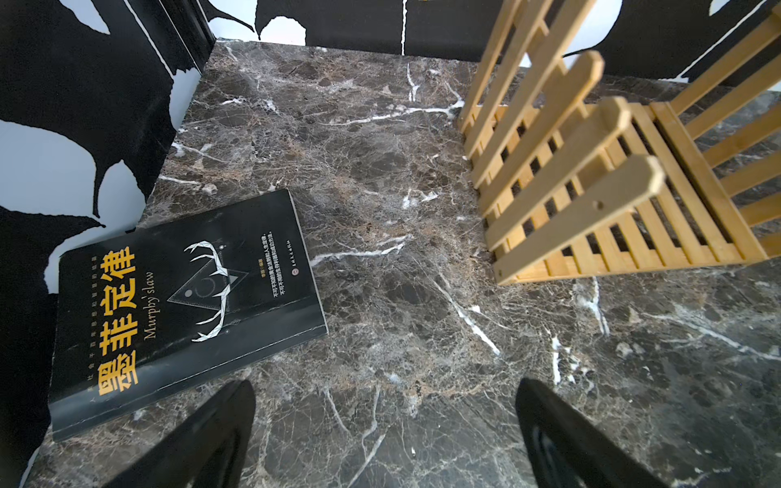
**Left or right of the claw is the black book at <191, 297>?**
left

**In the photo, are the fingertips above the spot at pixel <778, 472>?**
yes

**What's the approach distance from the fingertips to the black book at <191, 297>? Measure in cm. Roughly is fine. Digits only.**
13

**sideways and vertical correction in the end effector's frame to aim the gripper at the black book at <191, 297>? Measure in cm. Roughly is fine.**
17 left, then 7 down

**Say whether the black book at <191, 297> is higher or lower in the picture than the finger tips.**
higher

